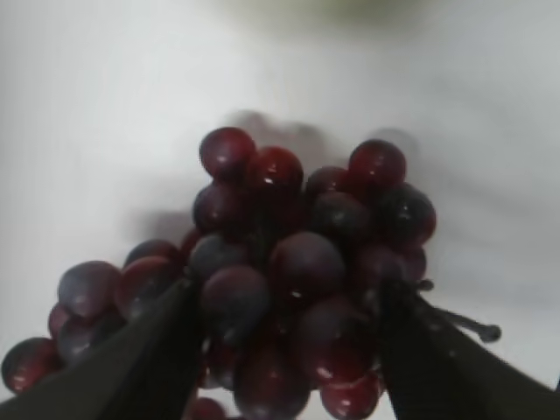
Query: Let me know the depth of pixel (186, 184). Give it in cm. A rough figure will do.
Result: 16 cm
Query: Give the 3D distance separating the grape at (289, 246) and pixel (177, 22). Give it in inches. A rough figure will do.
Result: 4 in
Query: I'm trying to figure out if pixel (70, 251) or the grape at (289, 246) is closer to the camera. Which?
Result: The grape at (289, 246)
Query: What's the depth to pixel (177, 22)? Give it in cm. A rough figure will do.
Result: 15 cm
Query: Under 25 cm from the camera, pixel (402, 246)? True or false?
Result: True
